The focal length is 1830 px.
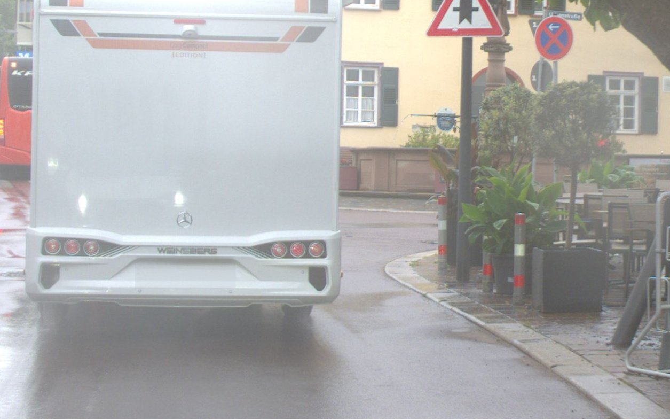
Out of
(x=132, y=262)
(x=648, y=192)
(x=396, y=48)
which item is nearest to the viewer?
(x=132, y=262)

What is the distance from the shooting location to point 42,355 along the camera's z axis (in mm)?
12566

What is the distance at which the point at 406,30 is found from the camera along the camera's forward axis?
1893 inches

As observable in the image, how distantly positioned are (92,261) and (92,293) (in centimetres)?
22

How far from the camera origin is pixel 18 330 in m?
12.6

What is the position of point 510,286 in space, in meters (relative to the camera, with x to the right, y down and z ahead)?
(1.63, 0.71, 17.01)

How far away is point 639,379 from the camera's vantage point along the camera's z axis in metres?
11.2

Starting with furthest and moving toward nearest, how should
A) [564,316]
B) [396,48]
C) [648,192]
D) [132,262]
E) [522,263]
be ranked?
[396,48] > [648,192] > [522,263] > [564,316] > [132,262]

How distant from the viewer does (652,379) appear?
1126cm

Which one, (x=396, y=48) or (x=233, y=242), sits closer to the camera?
(x=233, y=242)

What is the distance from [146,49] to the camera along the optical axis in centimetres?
1266

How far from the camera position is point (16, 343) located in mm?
12646

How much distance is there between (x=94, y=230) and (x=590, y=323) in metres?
4.65

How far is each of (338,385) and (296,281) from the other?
1866 mm

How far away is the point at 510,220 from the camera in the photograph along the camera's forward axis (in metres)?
16.6

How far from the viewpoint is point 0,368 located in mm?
12345

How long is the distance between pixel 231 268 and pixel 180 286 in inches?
14.8

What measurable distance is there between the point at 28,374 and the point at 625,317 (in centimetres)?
508

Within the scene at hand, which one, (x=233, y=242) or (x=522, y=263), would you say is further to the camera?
(x=522, y=263)

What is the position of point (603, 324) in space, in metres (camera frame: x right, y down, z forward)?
(2.10, 0.89, 14.32)

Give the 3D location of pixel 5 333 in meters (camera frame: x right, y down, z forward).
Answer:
(-2.52, 0.94, 14.07)

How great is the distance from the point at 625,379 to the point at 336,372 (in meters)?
2.07

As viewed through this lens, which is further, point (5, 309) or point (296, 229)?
point (5, 309)
